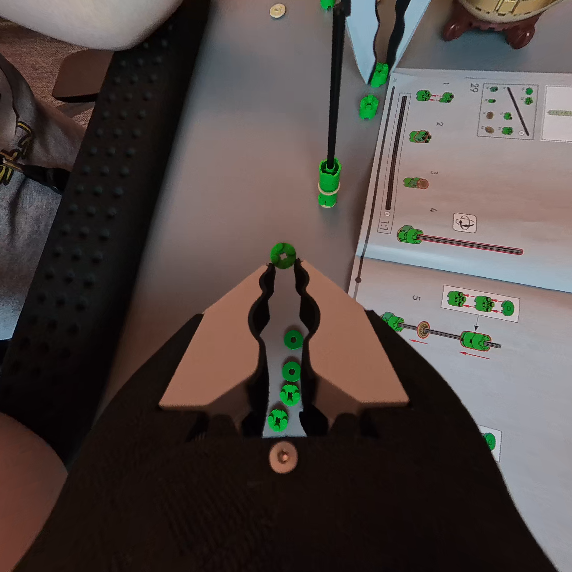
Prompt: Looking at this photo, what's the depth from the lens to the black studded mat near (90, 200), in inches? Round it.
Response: 9 inches

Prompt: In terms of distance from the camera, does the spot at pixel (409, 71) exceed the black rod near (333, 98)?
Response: yep

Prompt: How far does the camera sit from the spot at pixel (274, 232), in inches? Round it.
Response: 9 inches

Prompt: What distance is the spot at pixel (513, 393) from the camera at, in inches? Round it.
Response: 7 inches

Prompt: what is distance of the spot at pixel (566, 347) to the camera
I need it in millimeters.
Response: 171 millimeters

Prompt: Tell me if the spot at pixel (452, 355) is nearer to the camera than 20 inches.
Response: yep

